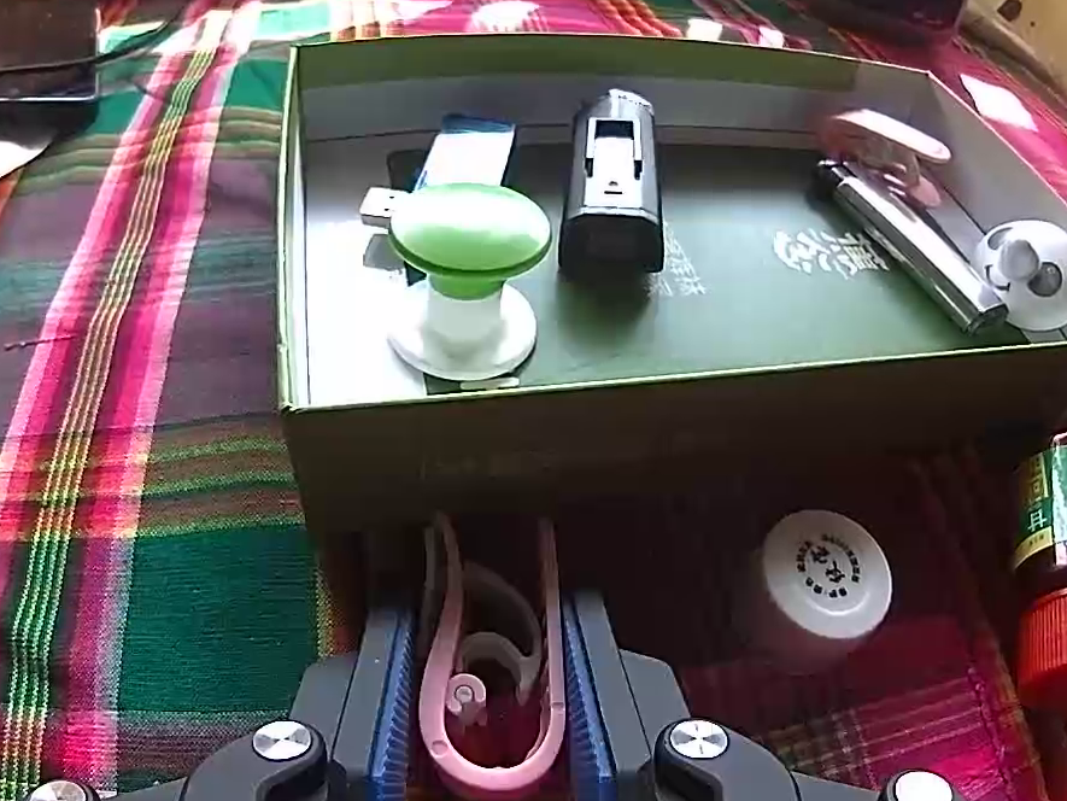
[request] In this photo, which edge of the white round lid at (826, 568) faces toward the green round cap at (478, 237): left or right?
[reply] left
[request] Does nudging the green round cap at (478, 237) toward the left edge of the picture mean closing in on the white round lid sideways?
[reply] no
